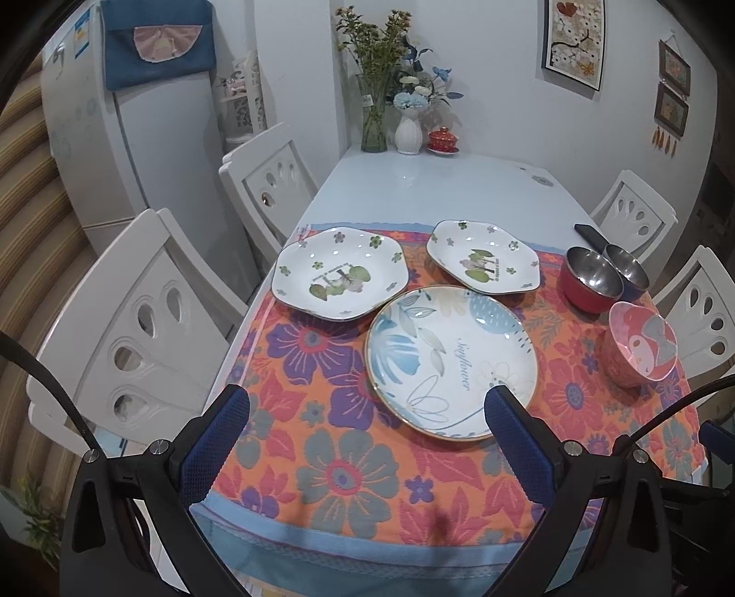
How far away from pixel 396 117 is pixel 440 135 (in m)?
0.16

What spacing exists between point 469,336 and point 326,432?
7.92 inches

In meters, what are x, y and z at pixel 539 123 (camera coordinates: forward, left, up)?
(0.736, -0.652, 0.683)

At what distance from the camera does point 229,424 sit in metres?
0.09

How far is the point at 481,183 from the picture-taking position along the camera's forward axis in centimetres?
68.8

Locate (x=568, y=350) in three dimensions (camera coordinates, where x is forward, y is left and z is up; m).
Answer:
(0.314, -0.281, -0.060)

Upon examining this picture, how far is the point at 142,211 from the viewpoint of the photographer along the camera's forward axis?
2.141ft

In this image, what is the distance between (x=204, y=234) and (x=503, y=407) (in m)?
1.20

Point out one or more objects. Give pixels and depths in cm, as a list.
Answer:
- floral cloth (320, 459): 24.2 cm

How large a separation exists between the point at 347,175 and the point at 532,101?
0.76 m

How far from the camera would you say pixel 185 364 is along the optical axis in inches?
14.09

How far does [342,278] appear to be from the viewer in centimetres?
40.8

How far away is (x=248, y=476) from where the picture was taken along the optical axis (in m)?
0.22

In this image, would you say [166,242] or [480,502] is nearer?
[480,502]

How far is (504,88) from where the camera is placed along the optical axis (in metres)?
0.68

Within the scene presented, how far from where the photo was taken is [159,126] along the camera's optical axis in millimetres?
595

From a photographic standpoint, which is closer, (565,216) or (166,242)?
(166,242)

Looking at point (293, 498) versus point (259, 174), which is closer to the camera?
point (293, 498)
